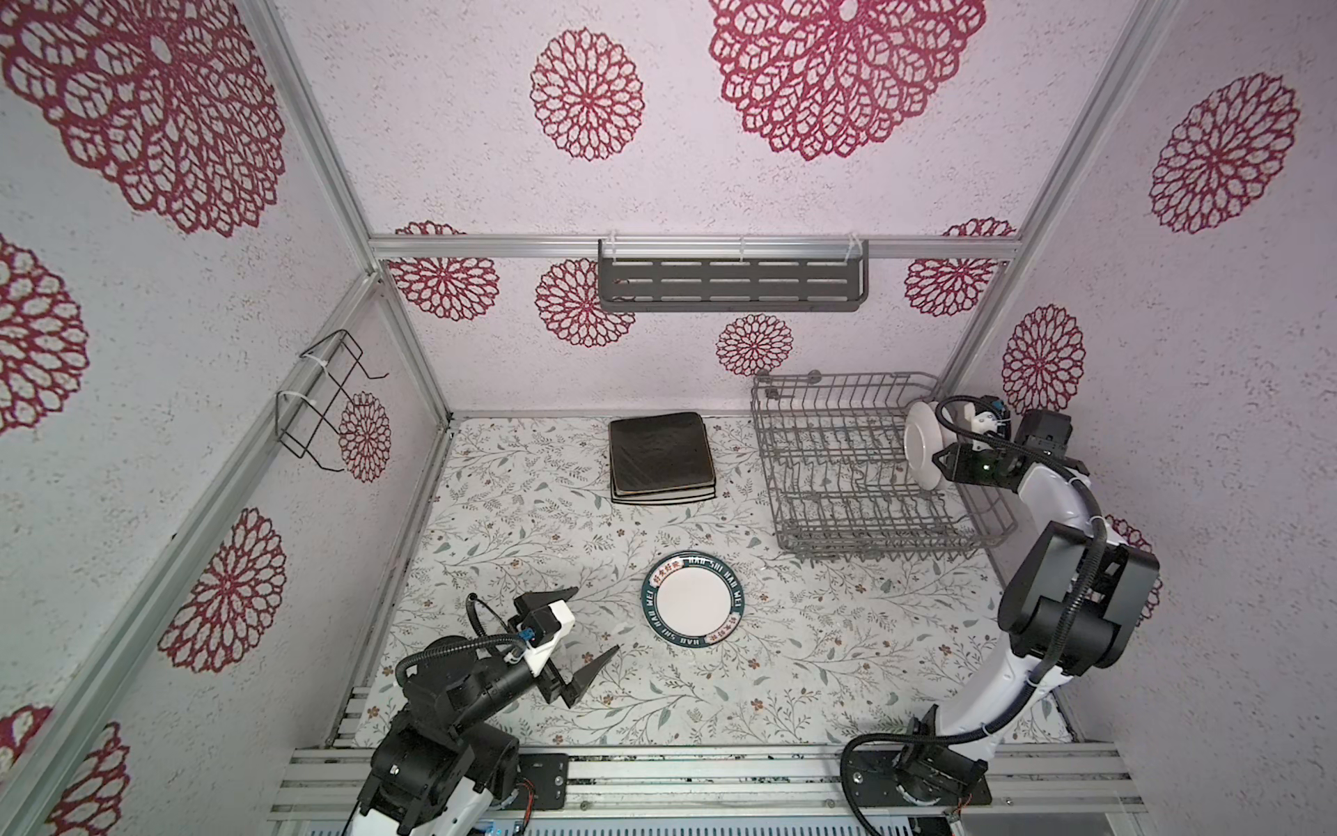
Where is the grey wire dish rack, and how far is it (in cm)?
(833, 447), 118.0 cm
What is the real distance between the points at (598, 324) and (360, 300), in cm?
43.7
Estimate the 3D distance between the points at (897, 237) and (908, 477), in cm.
48.3
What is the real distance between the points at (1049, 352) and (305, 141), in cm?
127.3
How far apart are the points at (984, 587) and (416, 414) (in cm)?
122.8
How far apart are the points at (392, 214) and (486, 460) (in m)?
0.502
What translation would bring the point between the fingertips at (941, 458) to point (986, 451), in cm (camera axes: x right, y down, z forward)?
1.1, -0.9, -11.7
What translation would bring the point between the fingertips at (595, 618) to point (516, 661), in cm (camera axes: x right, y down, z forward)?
-7.3, 1.4, -10.9
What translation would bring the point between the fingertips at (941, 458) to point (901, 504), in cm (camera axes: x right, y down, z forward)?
-2.0, 9.4, 11.6
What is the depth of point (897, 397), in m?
1.254
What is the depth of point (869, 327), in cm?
111.5
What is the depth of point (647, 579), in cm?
93.5
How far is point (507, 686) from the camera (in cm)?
58.7
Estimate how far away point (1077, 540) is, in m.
0.509
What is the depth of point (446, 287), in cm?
102.4
